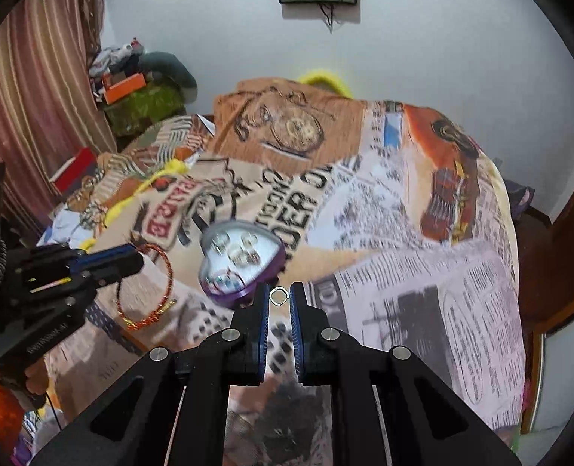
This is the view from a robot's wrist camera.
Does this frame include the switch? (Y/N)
N.
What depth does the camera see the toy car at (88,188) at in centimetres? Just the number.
Not in frame.
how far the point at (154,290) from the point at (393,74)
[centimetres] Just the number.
136.0
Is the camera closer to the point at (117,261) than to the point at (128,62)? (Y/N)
Y.
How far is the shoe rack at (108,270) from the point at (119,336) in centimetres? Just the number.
Shoe rack not found.
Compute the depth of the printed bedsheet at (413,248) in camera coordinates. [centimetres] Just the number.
24.8
